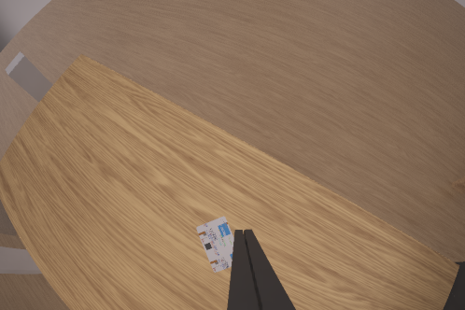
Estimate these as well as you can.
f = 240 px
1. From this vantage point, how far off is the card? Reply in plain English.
37.1 centimetres or so.
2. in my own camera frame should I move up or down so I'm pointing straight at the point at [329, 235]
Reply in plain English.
Down, toward the point at [329, 235].
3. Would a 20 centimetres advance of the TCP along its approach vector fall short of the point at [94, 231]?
yes
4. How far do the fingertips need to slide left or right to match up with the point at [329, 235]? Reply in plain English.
It's 17.2 centimetres right.
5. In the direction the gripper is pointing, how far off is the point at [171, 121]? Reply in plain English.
Roughly 36.6 centimetres ahead of the tips.
